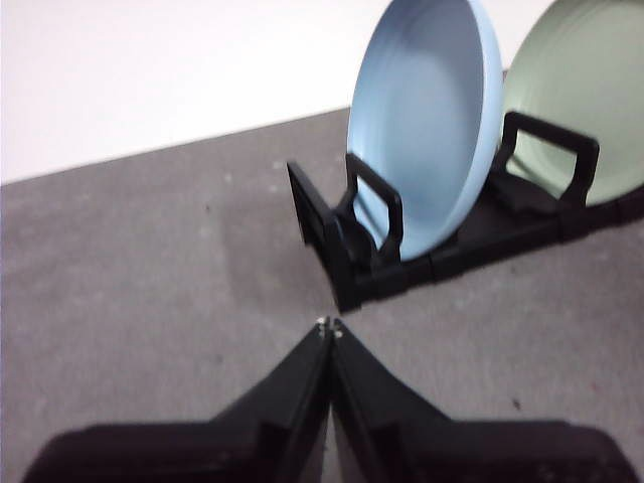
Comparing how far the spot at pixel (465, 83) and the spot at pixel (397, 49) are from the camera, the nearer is the spot at pixel (465, 83).
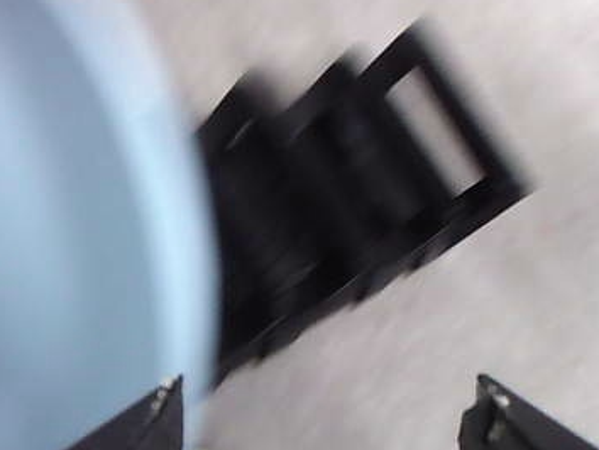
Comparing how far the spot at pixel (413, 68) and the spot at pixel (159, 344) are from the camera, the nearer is the spot at pixel (159, 344).
